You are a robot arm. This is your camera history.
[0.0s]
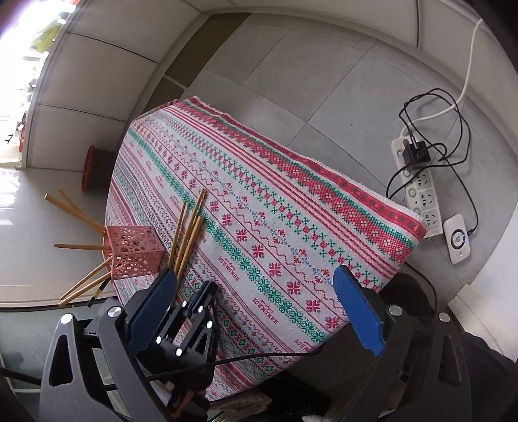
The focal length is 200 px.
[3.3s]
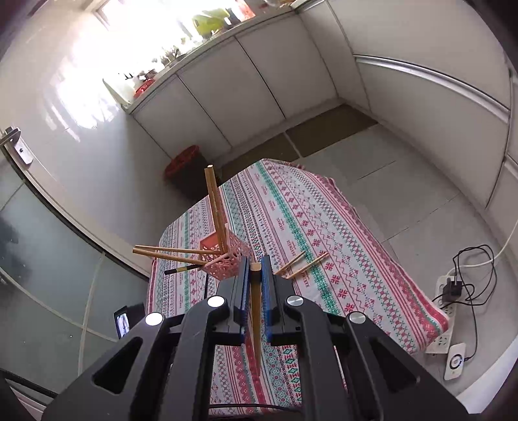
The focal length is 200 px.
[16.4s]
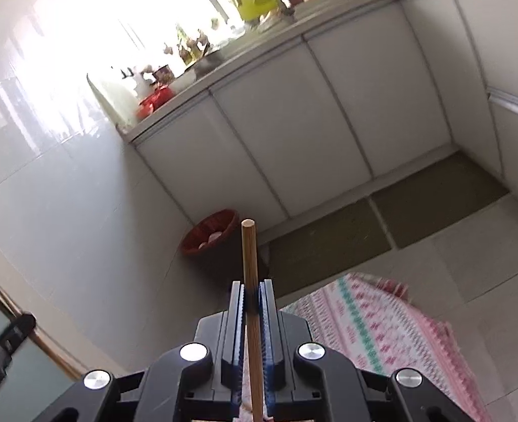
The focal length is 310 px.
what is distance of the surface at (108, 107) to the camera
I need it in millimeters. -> about 1140 millimeters
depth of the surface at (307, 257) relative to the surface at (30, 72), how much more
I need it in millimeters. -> about 460 millimeters
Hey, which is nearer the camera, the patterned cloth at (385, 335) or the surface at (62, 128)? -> the patterned cloth at (385, 335)
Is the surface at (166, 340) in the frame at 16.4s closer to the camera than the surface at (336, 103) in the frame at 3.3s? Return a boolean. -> true
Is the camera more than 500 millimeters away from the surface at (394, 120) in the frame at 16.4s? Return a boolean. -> true
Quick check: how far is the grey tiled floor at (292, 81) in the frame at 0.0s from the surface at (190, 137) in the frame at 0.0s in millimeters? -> about 380 millimeters
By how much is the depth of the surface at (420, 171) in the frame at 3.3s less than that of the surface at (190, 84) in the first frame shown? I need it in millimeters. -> 168 millimeters
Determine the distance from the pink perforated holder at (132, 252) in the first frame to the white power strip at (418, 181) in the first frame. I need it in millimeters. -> about 538 millimeters
